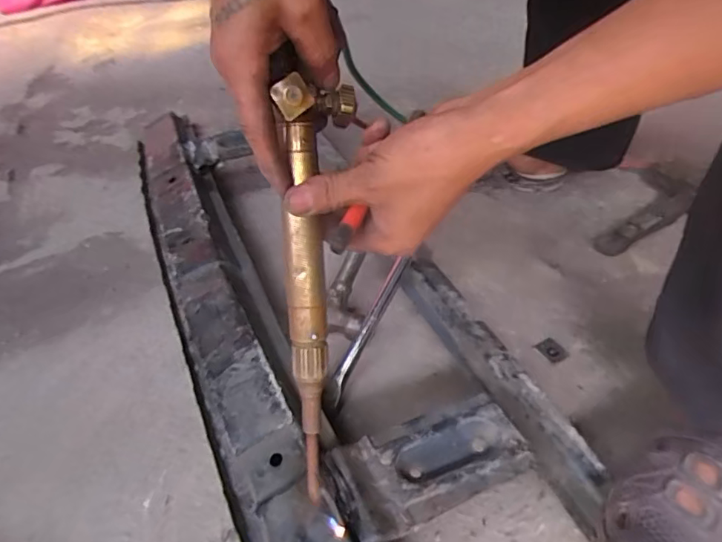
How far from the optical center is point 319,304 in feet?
1.214

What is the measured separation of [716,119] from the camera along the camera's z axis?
80.1 centimetres

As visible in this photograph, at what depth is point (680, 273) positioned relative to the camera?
1.766 feet

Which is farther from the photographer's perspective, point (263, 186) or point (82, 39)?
point (82, 39)

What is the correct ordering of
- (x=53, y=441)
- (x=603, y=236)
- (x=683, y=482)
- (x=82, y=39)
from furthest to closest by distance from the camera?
1. (x=82, y=39)
2. (x=603, y=236)
3. (x=53, y=441)
4. (x=683, y=482)

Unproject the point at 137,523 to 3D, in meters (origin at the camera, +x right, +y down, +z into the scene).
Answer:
(-0.244, 0.276, 0.591)

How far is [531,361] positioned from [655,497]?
0.274 metres

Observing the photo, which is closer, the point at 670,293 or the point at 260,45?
the point at 260,45

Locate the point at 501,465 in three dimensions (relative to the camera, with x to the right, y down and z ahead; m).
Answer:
(0.132, 0.183, 0.509)

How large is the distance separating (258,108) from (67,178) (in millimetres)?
1029

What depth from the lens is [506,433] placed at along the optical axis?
1.733 ft

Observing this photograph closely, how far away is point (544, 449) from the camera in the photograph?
550 mm

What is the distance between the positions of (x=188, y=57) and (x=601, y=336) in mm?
1431

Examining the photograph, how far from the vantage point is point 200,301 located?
675 millimetres

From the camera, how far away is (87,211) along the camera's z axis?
1033mm

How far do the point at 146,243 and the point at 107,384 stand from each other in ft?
0.951

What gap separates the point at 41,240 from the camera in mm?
971

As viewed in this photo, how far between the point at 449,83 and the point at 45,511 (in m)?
1.316

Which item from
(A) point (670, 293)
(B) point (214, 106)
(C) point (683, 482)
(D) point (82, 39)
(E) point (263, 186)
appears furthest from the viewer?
(D) point (82, 39)

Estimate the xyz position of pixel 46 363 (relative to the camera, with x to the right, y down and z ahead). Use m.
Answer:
(-0.444, 0.130, 0.762)

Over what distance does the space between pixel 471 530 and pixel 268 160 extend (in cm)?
44.2

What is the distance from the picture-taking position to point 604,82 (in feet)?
0.898

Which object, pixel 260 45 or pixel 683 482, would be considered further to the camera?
pixel 683 482
